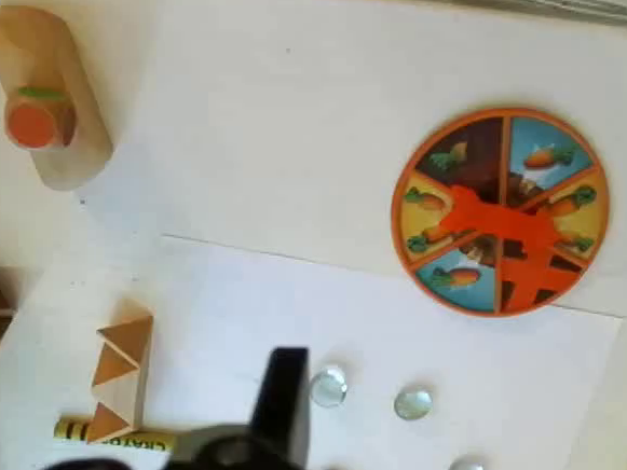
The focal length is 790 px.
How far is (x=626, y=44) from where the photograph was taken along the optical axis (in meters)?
0.318

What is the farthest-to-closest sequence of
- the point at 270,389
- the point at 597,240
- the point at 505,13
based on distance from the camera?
the point at 597,240
the point at 505,13
the point at 270,389

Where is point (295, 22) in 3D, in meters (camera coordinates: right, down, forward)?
(-0.007, -0.083, 0.319)

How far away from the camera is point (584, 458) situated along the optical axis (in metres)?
0.390

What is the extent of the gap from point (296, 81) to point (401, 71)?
0.043 meters

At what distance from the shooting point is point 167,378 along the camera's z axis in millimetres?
379

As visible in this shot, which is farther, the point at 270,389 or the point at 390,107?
the point at 390,107

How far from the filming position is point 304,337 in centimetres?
36.9

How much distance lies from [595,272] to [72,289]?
0.236 meters

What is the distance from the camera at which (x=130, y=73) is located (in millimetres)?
328

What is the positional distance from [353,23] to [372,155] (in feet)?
0.177

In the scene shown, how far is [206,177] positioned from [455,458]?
18.8cm

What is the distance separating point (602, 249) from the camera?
1.146 ft

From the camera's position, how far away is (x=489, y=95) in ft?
1.070

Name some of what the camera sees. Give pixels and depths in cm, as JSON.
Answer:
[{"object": "white paper sheet", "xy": [527, 365], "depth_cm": 37.2}]

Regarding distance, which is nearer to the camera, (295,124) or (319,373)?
(295,124)

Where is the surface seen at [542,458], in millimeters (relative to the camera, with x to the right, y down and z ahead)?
(117, 114, 391)

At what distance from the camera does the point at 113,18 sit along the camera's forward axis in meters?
0.320
